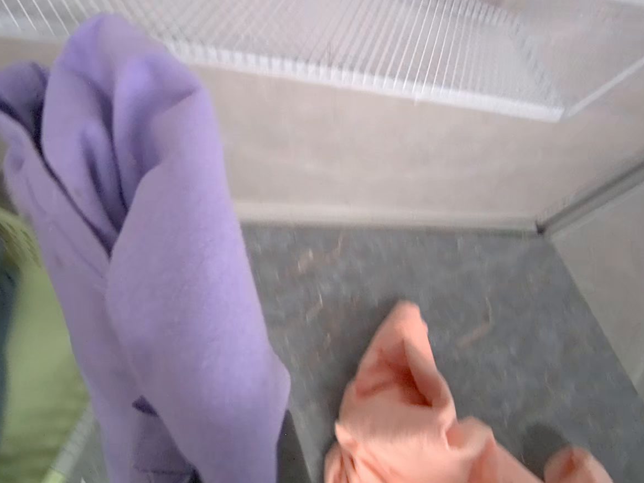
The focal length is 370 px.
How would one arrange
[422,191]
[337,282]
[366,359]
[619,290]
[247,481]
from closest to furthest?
[247,481], [366,359], [337,282], [422,191], [619,290]

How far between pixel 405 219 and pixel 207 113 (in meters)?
0.565

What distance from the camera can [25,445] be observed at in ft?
0.942

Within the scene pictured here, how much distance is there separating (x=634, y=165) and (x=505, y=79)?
0.509 meters

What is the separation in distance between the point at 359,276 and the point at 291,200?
14.1cm

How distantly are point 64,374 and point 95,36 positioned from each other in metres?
0.351

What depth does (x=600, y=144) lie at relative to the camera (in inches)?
24.99

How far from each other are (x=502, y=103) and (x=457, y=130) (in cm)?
23.8

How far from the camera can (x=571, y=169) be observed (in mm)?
677

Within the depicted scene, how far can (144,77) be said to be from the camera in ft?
0.274

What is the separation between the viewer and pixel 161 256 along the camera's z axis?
0.069 meters

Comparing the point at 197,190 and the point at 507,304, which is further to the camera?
the point at 507,304

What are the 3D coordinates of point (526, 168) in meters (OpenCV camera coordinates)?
(0.303, -0.106, 0.641)

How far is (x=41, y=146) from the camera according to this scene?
8.5 cm

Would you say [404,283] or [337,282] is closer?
[337,282]

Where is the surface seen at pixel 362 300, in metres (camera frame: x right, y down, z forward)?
(0.048, 0.072, 0.517)

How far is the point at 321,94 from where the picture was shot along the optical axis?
41.6 cm

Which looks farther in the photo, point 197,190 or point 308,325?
point 308,325

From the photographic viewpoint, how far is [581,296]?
0.710 m

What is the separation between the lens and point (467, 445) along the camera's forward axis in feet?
1.305

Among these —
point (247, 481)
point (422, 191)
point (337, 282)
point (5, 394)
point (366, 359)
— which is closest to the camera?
point (247, 481)

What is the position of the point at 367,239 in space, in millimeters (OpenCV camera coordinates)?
(60, -3, 575)

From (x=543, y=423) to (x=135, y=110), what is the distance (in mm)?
613
